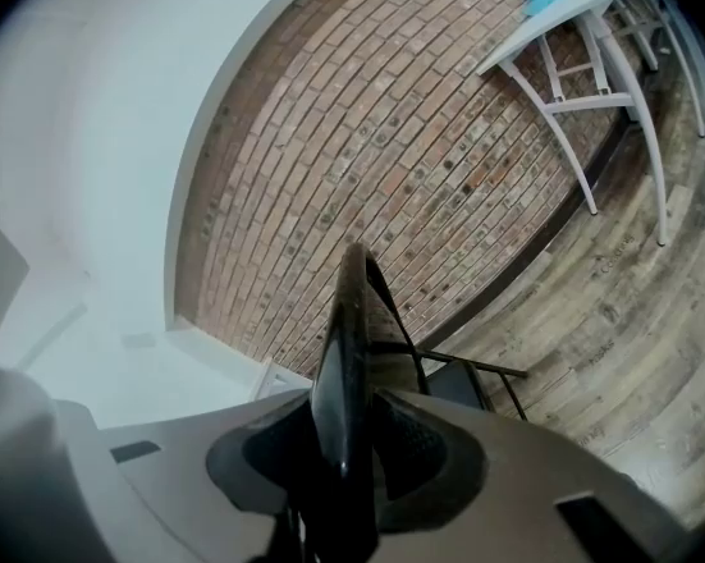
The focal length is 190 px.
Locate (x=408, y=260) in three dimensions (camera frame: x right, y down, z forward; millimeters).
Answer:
(229, -87, 771)

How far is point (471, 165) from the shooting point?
0.580m

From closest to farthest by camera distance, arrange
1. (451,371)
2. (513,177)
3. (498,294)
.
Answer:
1. (451,371)
2. (513,177)
3. (498,294)

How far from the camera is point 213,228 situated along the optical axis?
744 millimetres

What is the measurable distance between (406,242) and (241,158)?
71.6 cm

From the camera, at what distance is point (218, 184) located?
0.654 metres

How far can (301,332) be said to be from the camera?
99.7 centimetres

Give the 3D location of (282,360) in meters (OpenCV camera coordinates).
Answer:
(-0.451, 0.502, 1.133)

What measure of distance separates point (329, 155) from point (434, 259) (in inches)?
22.02

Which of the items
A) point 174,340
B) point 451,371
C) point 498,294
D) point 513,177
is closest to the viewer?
point 451,371

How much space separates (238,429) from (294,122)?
2.629 ft

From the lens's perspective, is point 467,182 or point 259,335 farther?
point 259,335

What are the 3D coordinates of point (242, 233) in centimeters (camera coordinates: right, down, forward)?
(-47.0, -21.1, 75.3)

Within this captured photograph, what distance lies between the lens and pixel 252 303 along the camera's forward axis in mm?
928

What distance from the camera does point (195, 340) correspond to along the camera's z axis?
100.4 centimetres

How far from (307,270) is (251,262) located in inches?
10.59

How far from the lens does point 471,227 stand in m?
0.684

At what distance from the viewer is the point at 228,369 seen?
1.025m

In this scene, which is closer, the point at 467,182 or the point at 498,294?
the point at 467,182

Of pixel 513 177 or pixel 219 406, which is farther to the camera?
pixel 219 406

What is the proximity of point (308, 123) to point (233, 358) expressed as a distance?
1333 millimetres

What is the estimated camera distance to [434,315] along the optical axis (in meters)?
0.894

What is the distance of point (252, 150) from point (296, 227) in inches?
13.37
